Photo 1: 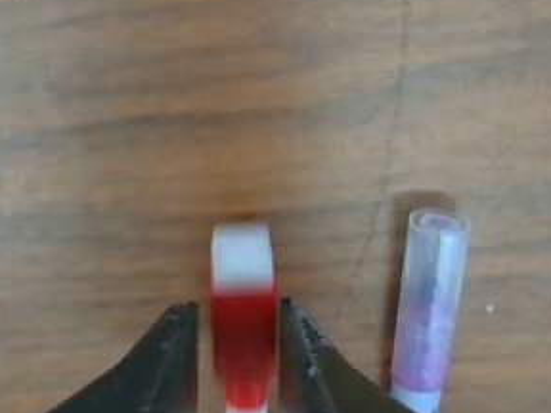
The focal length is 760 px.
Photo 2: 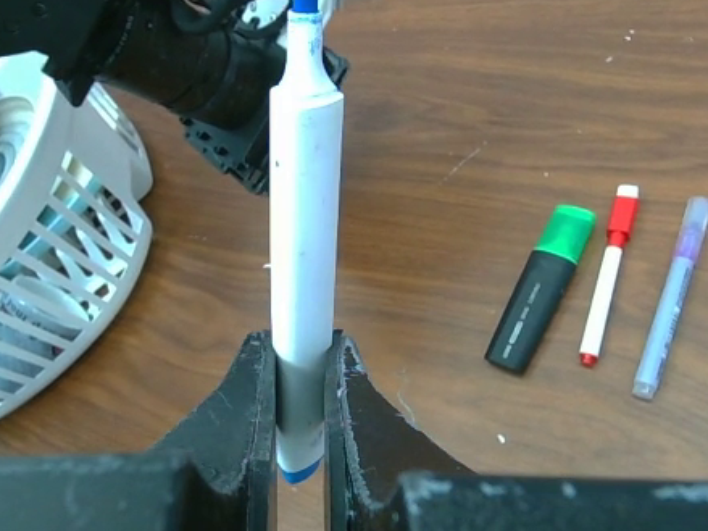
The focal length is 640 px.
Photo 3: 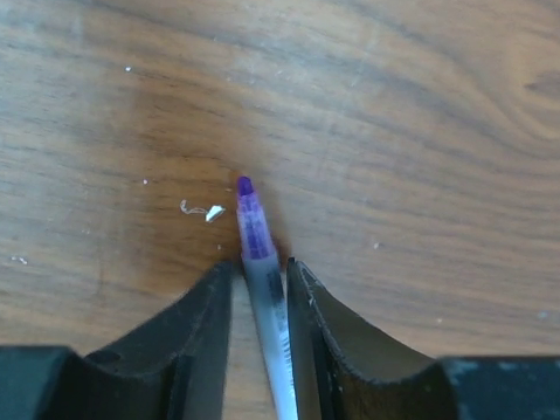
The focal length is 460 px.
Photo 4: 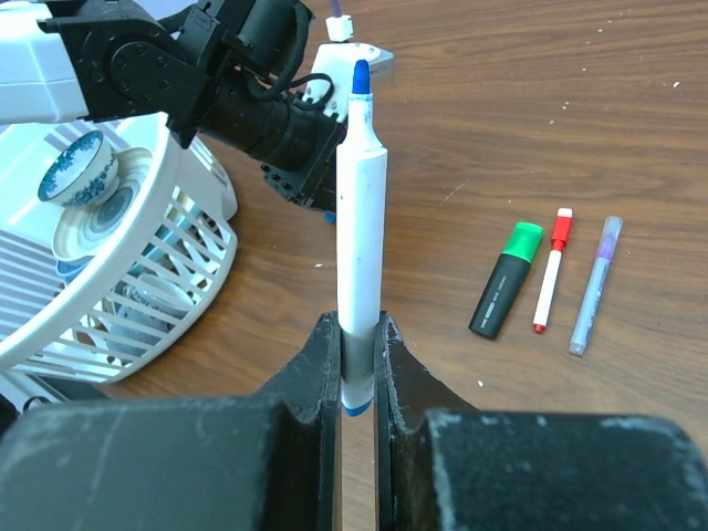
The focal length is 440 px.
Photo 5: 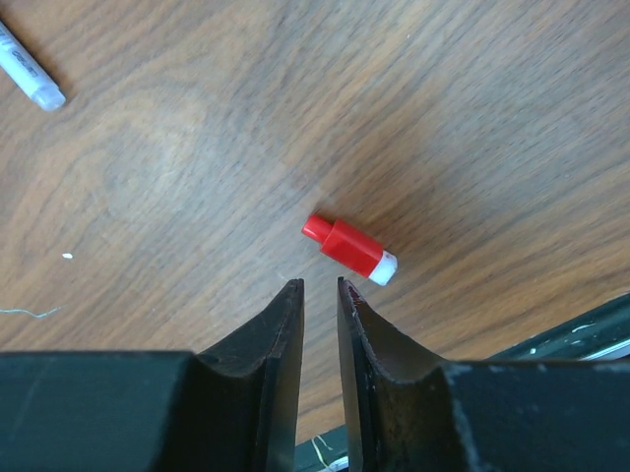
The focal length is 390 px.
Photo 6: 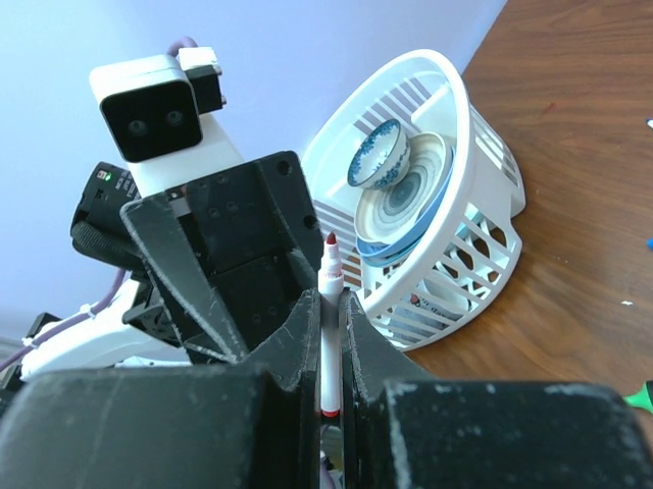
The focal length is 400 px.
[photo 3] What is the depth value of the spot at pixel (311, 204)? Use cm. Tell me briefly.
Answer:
The spot at pixel (311, 204) sits about 15.0 centimetres away.
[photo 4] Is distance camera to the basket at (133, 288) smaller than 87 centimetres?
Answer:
yes
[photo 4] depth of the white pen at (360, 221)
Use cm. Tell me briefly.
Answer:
About 11.1 centimetres from the camera.
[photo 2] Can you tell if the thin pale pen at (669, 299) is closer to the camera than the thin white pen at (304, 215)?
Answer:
no
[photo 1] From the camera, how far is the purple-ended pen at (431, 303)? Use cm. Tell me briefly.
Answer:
About 15.8 centimetres from the camera.
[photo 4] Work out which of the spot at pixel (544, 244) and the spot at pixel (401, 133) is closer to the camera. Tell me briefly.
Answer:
The spot at pixel (544, 244) is the nearer one.
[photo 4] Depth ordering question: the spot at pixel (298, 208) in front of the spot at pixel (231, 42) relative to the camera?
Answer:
no
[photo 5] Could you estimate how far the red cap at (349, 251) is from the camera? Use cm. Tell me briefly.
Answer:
Looks like 15.9 centimetres.
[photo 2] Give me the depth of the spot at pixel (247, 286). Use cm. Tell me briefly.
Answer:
48.2 centimetres, roughly.
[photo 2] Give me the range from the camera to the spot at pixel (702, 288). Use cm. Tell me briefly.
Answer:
It's roughly 36.0 centimetres from the lens.
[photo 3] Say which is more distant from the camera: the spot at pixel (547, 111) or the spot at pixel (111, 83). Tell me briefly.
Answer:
The spot at pixel (547, 111) is the more distant one.
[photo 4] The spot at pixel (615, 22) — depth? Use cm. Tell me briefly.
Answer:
The camera is 45.4 centimetres from the spot at pixel (615, 22).
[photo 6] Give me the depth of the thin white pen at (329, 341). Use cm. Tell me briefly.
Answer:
13.2 centimetres, roughly.
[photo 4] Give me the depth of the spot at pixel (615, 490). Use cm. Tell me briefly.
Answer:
It's about 3.0 centimetres away.
